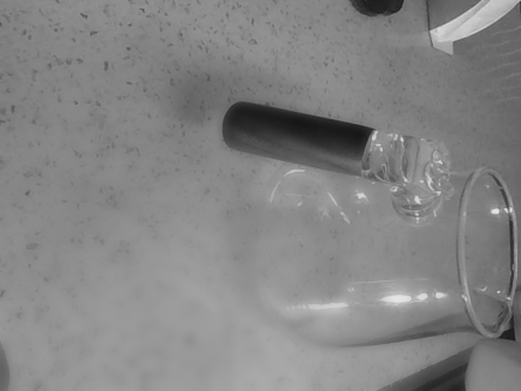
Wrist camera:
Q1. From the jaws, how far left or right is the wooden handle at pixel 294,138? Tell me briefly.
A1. Close to 0.9 inches to the right.

